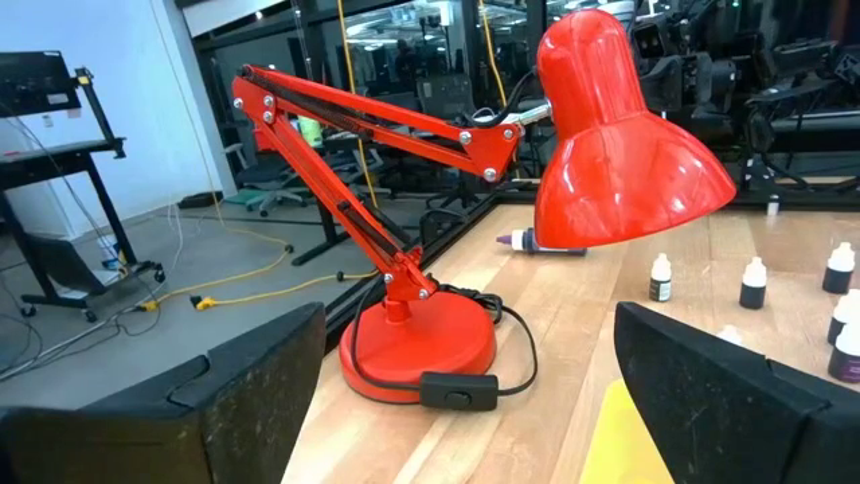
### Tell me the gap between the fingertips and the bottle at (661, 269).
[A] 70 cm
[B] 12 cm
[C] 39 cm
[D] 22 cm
[C]

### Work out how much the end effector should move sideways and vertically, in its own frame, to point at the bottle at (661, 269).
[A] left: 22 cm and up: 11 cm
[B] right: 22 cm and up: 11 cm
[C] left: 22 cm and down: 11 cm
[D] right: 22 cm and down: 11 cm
[D]

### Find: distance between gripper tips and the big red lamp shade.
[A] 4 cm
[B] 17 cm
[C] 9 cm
[B]

